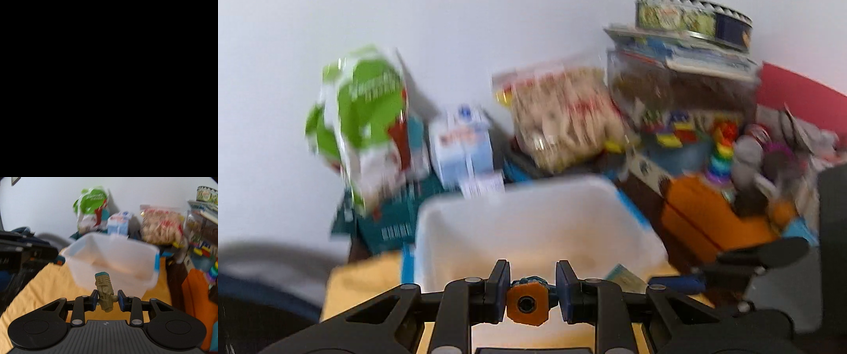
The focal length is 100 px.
- estimated depth of the yellow cloth at [45, 286] (cm): 32.8
- estimated depth of the translucent white bin at [113, 258] (cm): 39.1
- estimated depth of the spot at [78, 249] (cm): 32.4
